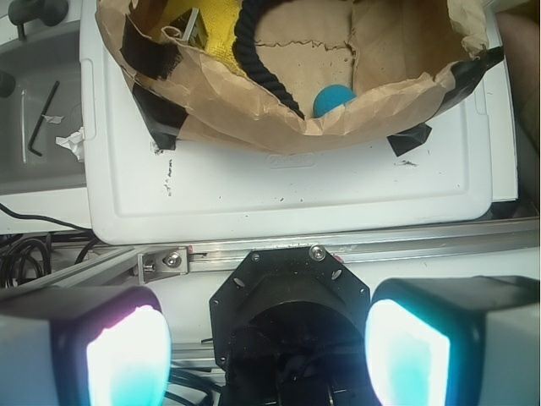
How far away does the white board seen at column 295, row 194 sit from the point where this was shot?
~0.286 metres
What is the direct line distance between the spot at pixel column 417, row 84 and the hex key seen at column 40, row 122?
~0.438 metres
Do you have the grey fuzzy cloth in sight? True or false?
false
